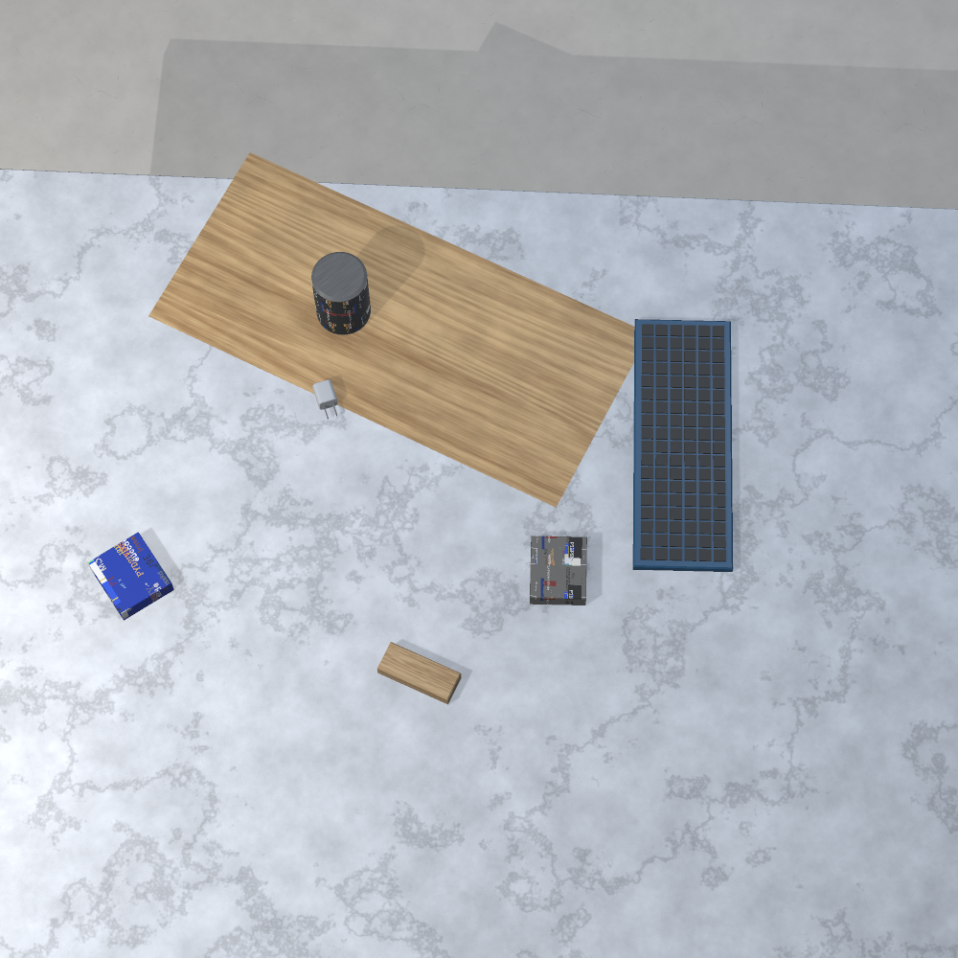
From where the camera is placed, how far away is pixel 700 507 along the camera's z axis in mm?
3405

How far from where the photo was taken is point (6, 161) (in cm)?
434.8

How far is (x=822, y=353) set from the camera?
3.503 meters

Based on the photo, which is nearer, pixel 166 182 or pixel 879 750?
pixel 879 750

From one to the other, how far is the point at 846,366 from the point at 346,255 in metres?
0.689

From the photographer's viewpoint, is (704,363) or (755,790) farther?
(704,363)

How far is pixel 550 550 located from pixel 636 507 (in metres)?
0.132

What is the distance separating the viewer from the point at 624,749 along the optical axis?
3.295 m

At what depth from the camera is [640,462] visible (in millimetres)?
3430

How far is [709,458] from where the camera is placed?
11.245 feet

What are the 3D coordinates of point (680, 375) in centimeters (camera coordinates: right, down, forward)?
(27.1, -13.9, 347.7)

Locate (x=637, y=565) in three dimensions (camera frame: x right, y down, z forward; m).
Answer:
(0.206, 0.113, 3.375)

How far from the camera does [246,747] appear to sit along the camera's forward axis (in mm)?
3301

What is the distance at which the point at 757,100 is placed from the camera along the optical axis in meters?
4.379

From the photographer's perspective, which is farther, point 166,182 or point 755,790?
point 166,182

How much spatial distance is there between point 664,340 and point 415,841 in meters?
0.760

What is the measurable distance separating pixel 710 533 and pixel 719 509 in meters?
0.036

